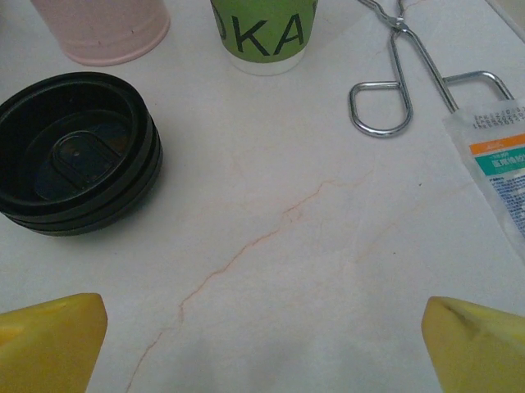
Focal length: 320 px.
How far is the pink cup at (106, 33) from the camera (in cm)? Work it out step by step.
Actual span ≈ 8.1 cm
Edges: (52, 33), (166, 33)
Apparent span = 166 − 52 = 114 px
Depth = focal length × actual span / apparent span = 320 × 8.1 / 114 = 22.7 cm
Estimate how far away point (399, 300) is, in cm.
15.9
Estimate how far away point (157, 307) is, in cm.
16.2
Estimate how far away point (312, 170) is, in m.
0.196
